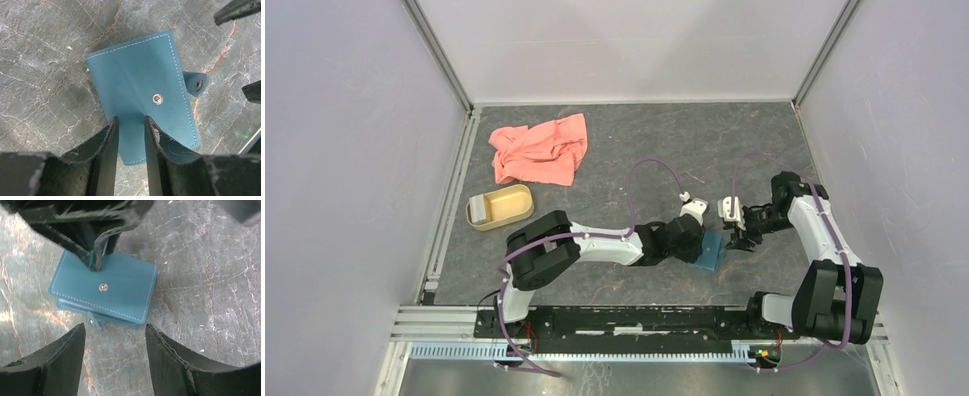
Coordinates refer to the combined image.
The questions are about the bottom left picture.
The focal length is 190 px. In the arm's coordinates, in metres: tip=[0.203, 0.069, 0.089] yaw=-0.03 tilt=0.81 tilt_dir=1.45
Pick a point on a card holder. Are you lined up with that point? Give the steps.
Card holder: pixel (107, 287)
Where the gripper would land if it went straight down: (110, 318)
Error right in the image ≈ -0.003 m
Error up in the image ≈ 0.032 m
Image right, in the arm's axes = (cos(yaw), sin(yaw)) = (cos(-0.03), sin(-0.03)) = (1.000, -0.030)
Image up, in the arm's axes = (-sin(yaw), cos(yaw)) = (0.030, 1.000)
Move = error right × image right + error up × image up = -0.003 × (1.000, -0.030) + 0.032 × (0.030, 1.000) = (-0.002, 0.032) m
Goal = tip + move = (0.203, 0.069) + (-0.002, 0.032) = (0.201, 0.101) m
Length of the move = √((-0.002)² + 0.032²) = 0.032 m
Lined up (within 0.02 m)? 0.032 ≥ 0.02, so no
